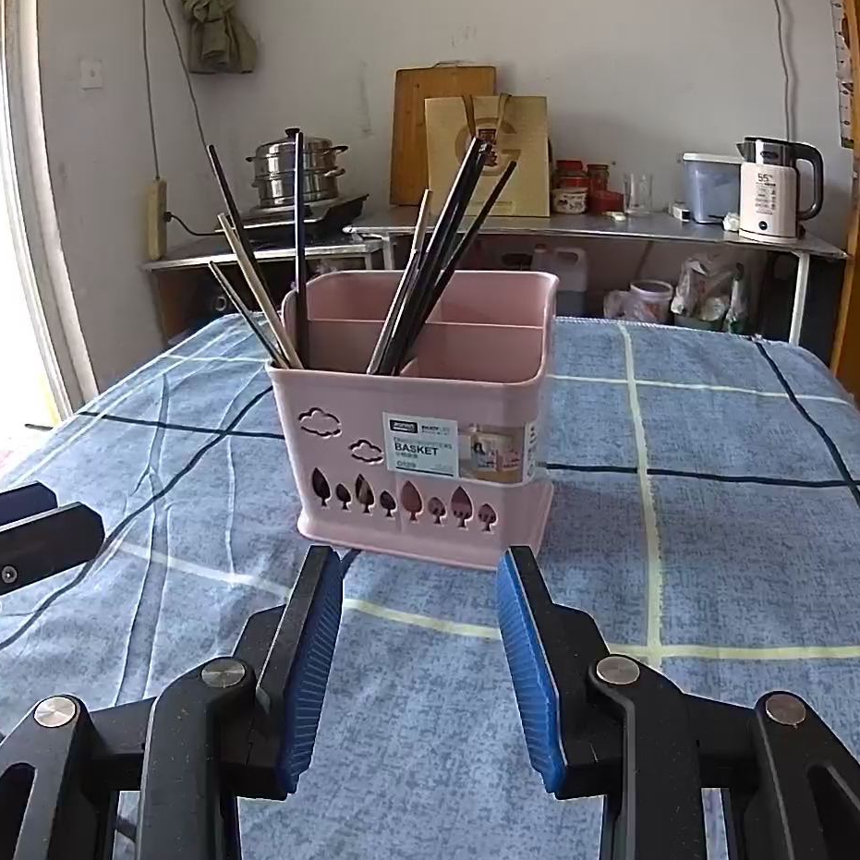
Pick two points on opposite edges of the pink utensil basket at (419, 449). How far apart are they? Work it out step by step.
Physical span ≈ 14.1 cm
Edge pixels: (280, 416), (546, 421)
Apparent span = sqrt((546 - 280)^2 + (421 - 416)^2) = 266 px
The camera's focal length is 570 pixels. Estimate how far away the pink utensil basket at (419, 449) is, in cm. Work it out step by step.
Distance from the camera = focal length * physical span / apparent span = 570 * 14.1 / 266 = 30.2 cm
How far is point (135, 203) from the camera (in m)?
1.39
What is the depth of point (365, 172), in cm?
167.3
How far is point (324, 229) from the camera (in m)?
1.41
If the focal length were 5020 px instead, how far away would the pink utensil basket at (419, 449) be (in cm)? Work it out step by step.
Distance from the camera = focal length * physical span / apparent span = 5020 * 14.1 / 266 = 266.1 cm
